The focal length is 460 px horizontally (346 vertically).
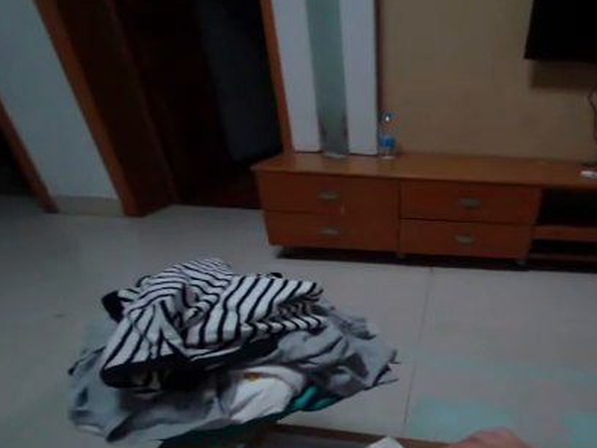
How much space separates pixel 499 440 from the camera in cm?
32.5

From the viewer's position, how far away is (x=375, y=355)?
584 mm

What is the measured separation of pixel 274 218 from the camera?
2023 mm

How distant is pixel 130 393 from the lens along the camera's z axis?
489 mm

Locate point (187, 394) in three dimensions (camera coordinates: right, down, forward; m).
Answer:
(-0.109, 0.224, 0.473)

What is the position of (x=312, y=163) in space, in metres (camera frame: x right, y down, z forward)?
(0.082, -0.334, 2.191)

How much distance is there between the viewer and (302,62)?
1984 mm

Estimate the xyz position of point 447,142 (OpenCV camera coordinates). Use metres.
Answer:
(0.628, -0.458, 1.987)

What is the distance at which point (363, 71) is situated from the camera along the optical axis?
6.398ft

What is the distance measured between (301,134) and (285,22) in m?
0.487

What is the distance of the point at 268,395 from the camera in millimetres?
479

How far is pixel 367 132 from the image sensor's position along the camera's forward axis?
2045 millimetres

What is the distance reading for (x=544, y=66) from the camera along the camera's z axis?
5.751 ft
